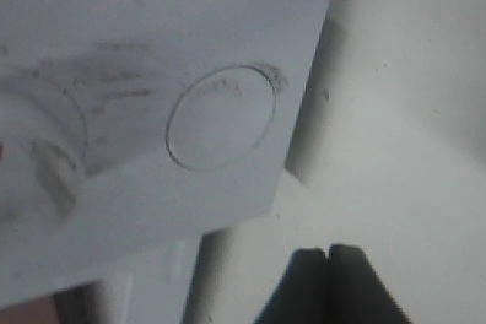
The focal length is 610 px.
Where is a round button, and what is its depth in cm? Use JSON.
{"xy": [220, 119], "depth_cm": 17.4}
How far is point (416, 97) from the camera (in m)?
0.18
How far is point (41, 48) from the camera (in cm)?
13.0
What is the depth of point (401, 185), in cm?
19.1
